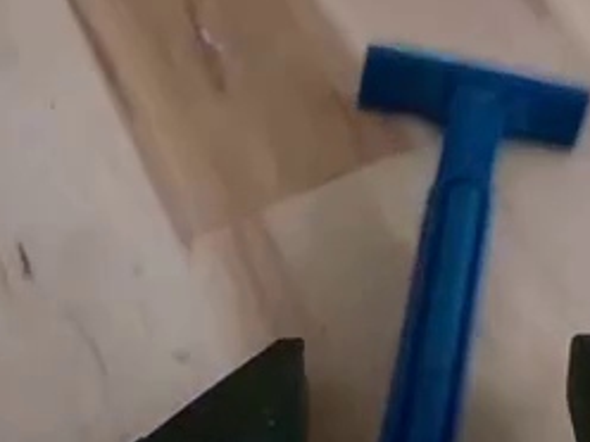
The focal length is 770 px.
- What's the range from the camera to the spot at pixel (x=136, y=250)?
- Roughly 12.4cm from the viewpoint.
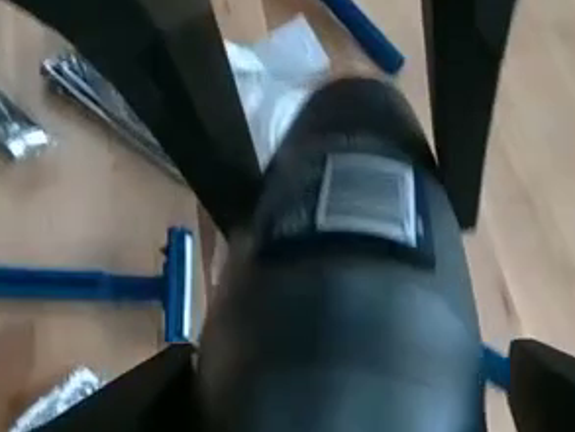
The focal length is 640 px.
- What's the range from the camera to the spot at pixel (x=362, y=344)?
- Roughly 7.9cm from the viewpoint.
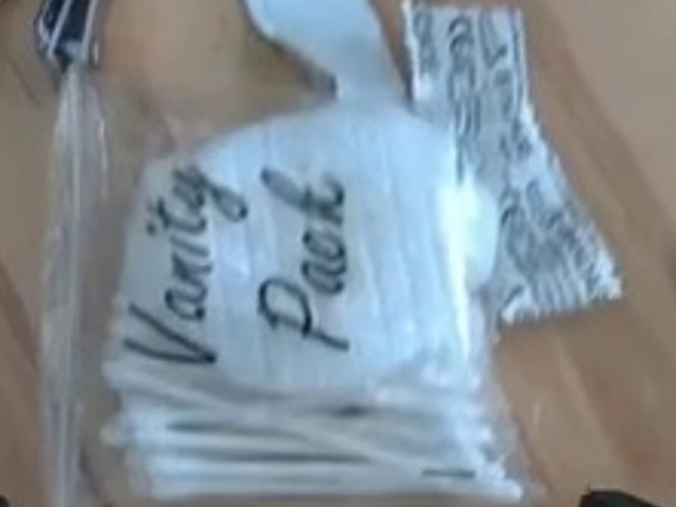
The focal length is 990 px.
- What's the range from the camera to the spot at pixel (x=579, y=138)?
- Roughly 24.6cm from the viewpoint.
